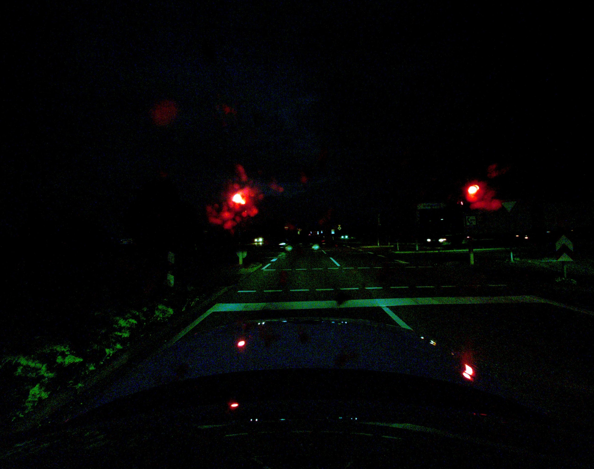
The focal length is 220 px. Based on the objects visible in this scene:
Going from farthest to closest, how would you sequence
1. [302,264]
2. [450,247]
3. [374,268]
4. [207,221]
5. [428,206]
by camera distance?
[207,221], [450,247], [428,206], [302,264], [374,268]

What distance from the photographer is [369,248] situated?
2235 centimetres

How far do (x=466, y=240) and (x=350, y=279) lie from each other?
20801 millimetres

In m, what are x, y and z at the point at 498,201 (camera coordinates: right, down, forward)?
(9.01, -1.44, 10.16)

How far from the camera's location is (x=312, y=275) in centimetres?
830

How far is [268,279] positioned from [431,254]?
41.7ft

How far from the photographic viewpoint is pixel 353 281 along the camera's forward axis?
7.09m

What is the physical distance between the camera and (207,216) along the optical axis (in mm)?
35392

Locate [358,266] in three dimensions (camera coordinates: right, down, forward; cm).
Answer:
(267, 153, 1040)

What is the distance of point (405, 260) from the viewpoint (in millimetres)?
12444

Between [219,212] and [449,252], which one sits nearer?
[449,252]

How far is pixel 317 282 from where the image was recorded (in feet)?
23.3

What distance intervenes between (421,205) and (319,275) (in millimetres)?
13376

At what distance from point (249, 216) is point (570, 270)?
12.8 meters

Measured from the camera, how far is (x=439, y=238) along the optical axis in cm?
2256

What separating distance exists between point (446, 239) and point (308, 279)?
20127 millimetres

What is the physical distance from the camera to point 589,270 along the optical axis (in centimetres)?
807

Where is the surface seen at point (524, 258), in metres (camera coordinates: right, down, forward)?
(11.51, 1.31, 11.45)

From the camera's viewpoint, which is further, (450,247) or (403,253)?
(450,247)

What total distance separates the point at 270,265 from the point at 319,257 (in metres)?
4.17

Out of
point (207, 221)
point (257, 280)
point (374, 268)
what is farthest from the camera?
point (207, 221)

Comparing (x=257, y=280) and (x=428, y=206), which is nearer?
(x=257, y=280)

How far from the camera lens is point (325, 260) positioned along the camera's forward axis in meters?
13.1
